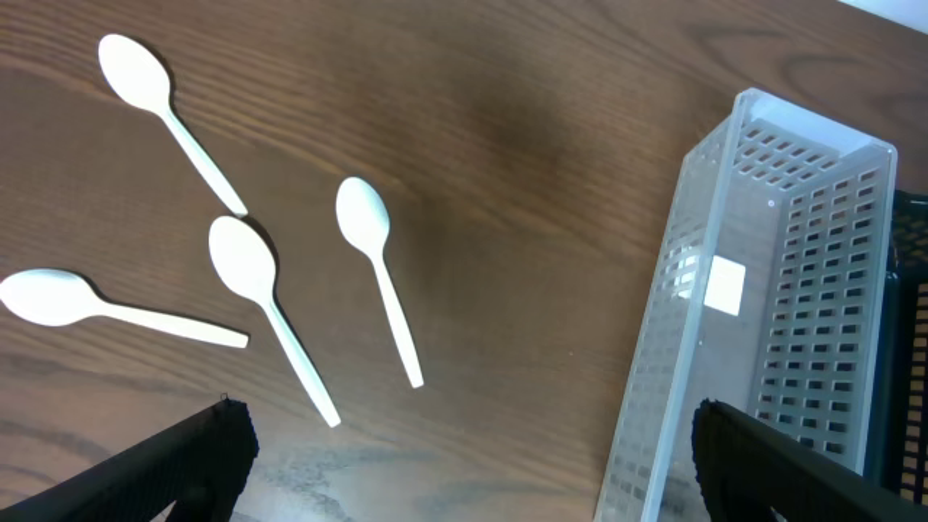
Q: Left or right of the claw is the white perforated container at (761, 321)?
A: Right.
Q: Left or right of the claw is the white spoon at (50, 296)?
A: Left.
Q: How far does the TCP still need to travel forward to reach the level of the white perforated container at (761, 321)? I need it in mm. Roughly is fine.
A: 263 millimetres.
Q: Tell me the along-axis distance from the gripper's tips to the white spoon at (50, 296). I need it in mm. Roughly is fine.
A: 205 millimetres.
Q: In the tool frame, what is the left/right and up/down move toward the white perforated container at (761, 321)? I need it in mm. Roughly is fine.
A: Right by 249 millimetres, down by 147 millimetres.
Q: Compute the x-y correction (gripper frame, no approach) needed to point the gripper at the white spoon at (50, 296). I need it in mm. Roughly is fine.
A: Left by 286 millimetres, down by 90 millimetres.
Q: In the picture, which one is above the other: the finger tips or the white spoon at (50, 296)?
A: The white spoon at (50, 296).
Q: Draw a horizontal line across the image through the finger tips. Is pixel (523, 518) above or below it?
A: Below.
